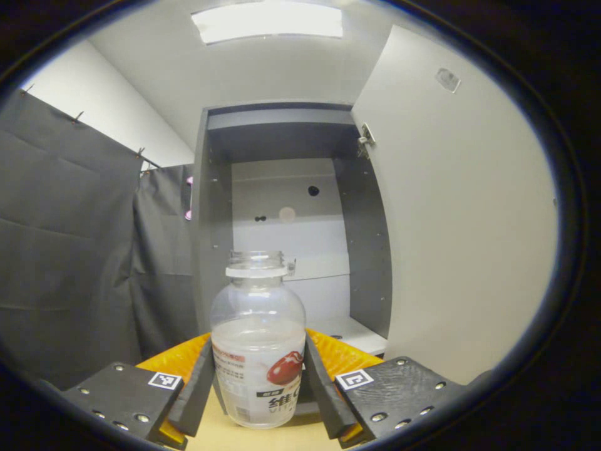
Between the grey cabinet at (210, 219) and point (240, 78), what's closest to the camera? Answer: It's the grey cabinet at (210, 219).
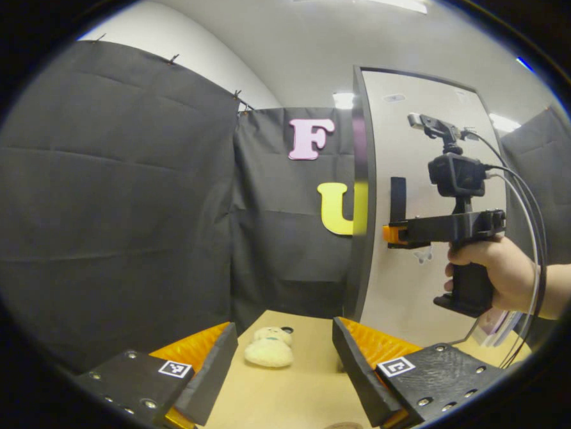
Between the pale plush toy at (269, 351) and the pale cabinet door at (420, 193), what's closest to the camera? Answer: It's the pale cabinet door.
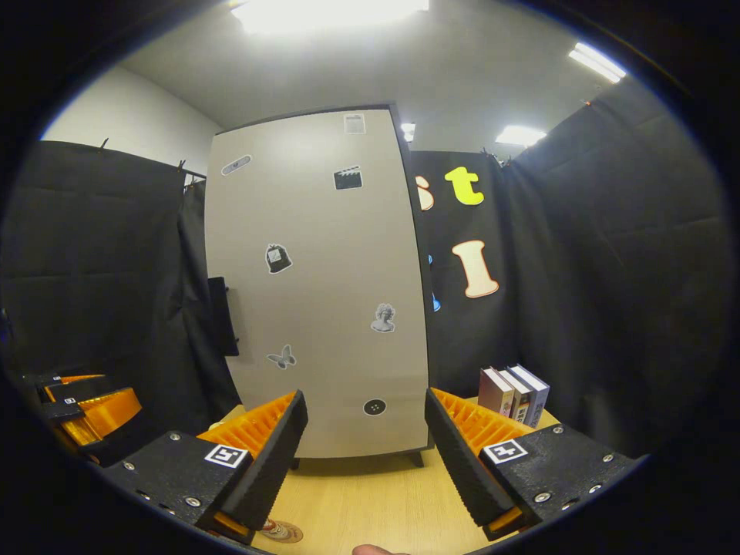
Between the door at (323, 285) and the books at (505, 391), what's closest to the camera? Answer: It's the door.
